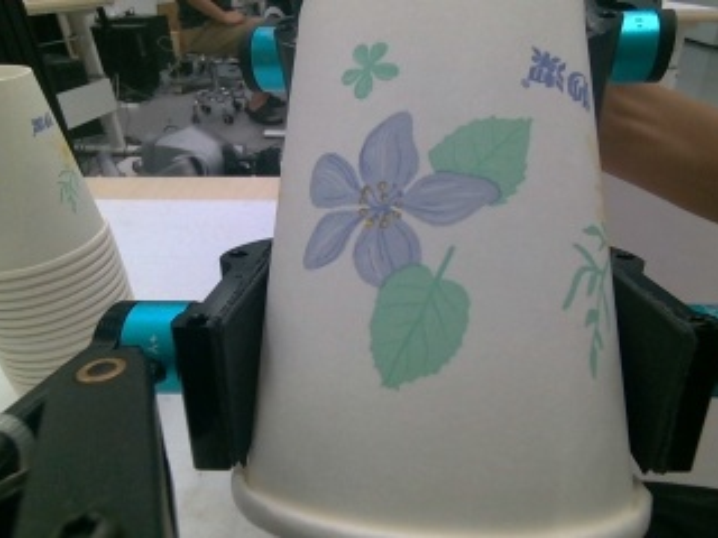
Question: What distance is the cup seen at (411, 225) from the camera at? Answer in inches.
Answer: 2.7

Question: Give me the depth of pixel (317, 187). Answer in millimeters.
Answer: 76

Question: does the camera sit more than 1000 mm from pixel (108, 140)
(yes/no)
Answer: Yes.

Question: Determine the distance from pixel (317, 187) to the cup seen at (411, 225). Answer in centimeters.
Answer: 1.7

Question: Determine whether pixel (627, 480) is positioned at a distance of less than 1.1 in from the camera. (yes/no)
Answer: No.

